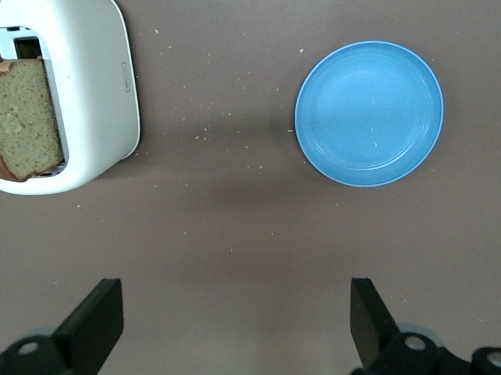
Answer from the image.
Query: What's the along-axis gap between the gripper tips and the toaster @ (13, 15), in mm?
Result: 213 mm along the approach axis.
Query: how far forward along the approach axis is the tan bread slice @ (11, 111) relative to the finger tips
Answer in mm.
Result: The tan bread slice @ (11, 111) is 182 mm ahead.
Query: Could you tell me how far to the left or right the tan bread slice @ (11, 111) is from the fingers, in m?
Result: Best guess: 0.212 m to the left.
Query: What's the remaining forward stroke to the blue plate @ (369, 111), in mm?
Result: Looks like 379 mm.
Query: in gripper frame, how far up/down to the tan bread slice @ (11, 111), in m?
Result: The gripper's vertical error to the tan bread slice @ (11, 111), expressed in its own frame, is 0.072 m up.
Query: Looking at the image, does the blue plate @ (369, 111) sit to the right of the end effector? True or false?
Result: True
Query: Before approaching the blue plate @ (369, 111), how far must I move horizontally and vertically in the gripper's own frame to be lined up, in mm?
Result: In the gripper's own frame, pointing the fingers straight at the blue plate @ (369, 111) calls for a shift of 158 mm to the right and 69 mm up.
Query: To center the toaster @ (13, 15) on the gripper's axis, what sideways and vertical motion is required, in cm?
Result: To center the toaster @ (13, 15) on the tool axis, the gripper moves 22.5 cm to the left and 16.2 cm up.
